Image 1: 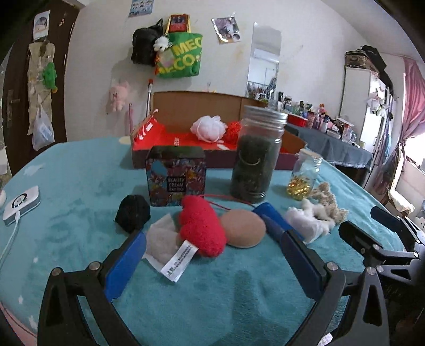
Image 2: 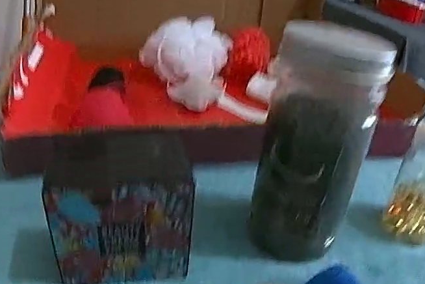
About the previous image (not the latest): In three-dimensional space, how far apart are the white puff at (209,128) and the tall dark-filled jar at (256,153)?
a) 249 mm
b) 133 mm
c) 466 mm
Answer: a)
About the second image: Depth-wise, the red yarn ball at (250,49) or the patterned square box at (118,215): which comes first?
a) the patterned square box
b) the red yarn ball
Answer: a)
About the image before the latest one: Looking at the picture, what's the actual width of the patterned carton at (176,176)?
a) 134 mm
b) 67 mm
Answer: b)
